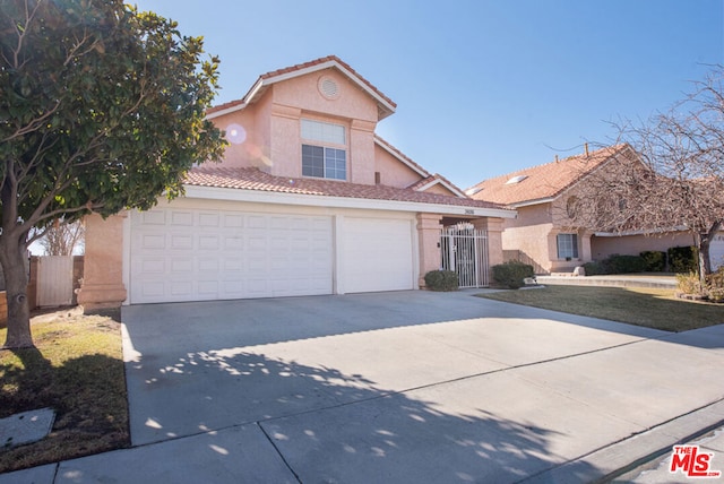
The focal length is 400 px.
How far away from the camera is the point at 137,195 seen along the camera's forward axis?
6.48 meters

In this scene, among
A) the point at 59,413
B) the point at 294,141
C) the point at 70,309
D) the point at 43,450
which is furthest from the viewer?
the point at 294,141

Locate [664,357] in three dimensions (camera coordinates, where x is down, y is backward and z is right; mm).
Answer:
(1751, -5969, 4569)

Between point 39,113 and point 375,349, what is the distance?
525 centimetres

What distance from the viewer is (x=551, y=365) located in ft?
17.7

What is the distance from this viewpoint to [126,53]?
204 inches

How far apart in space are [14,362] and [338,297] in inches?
295

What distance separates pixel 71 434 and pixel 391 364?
345 cm

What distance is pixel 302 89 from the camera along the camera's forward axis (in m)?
14.3

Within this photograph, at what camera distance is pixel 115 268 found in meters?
9.41

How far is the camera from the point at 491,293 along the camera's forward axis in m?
12.9

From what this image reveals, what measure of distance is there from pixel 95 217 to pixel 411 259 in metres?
9.33

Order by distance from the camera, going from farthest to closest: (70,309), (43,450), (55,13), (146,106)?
1. (70,309)
2. (146,106)
3. (55,13)
4. (43,450)

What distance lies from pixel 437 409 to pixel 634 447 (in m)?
1.64

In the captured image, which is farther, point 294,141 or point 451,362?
point 294,141

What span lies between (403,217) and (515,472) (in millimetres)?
11285

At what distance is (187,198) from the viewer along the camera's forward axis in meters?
10.2

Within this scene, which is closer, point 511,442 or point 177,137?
point 511,442

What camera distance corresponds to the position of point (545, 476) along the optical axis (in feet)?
9.29

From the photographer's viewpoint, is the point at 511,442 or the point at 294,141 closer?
the point at 511,442

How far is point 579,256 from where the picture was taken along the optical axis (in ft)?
77.8

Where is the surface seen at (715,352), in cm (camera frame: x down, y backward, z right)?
(179, -641, 573)

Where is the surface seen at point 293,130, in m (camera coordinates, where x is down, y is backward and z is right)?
(-3.98, -14.12, -2.44)
